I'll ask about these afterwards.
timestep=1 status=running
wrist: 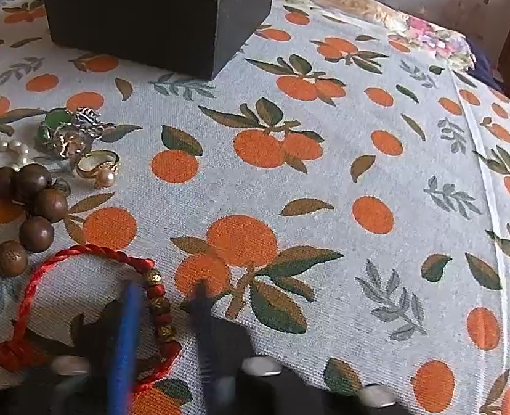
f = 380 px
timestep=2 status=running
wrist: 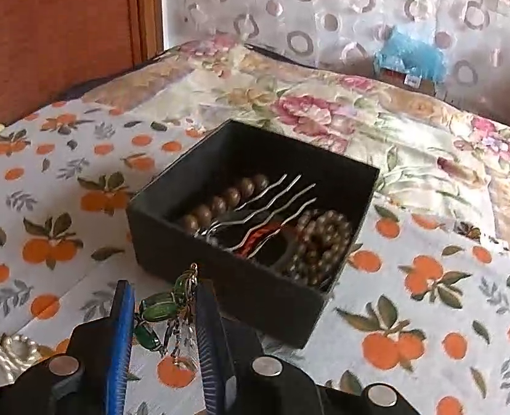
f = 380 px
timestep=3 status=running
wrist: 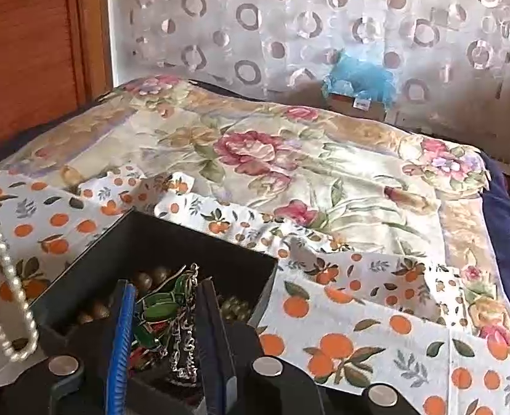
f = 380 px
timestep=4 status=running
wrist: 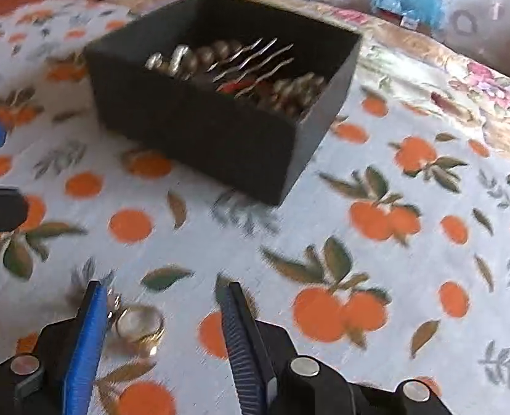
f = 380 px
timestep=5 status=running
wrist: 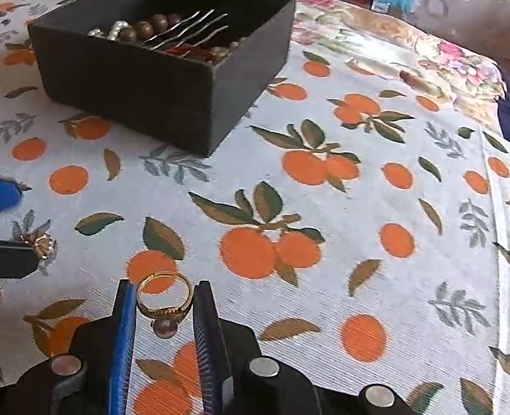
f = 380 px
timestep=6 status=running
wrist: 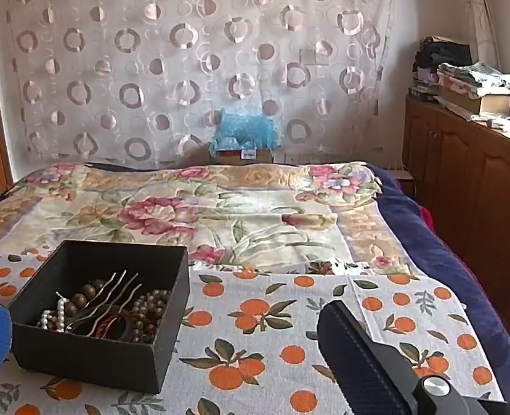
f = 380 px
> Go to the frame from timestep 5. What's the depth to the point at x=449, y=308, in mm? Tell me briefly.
Roughly 163 millimeters.
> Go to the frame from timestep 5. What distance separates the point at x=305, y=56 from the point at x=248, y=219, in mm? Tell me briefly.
Best guess: 176 millimeters.
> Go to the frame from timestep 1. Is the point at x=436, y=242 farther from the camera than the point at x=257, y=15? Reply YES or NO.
NO
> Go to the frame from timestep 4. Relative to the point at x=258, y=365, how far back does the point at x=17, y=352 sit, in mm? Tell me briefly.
About 43 millimeters.
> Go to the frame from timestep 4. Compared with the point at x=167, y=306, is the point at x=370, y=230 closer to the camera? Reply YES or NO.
NO
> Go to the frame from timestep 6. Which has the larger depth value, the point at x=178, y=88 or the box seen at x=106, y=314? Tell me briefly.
The point at x=178, y=88, it's more distant.
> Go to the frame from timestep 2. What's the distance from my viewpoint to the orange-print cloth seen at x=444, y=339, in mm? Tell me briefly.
Depth: 227 millimeters.
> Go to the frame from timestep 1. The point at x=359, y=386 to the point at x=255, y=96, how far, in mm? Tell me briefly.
They're about 160 millimeters apart.
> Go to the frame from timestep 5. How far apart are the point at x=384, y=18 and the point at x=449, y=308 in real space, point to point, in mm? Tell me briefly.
My estimate is 1302 millimeters.
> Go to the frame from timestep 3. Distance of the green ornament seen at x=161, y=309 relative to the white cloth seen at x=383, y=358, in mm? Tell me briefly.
178 millimeters
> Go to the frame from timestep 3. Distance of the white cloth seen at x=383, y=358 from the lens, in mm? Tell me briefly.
Close to 273 millimeters.
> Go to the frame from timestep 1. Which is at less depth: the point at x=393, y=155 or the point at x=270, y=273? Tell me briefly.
The point at x=270, y=273 is closest.
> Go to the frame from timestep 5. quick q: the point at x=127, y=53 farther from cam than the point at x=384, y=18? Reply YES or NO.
NO
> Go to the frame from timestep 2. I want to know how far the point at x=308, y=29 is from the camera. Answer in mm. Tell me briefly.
The camera is 1939 millimeters from the point at x=308, y=29.
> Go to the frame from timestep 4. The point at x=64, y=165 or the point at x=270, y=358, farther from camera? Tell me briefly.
The point at x=64, y=165 is the more distant one.
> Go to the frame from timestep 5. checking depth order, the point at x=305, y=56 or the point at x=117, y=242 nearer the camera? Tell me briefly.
The point at x=117, y=242.
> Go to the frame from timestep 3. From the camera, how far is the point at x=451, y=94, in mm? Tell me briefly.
About 1769 millimeters.
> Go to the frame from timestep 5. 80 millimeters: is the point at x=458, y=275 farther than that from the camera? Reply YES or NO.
YES
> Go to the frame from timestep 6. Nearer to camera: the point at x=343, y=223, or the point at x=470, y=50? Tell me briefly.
the point at x=343, y=223
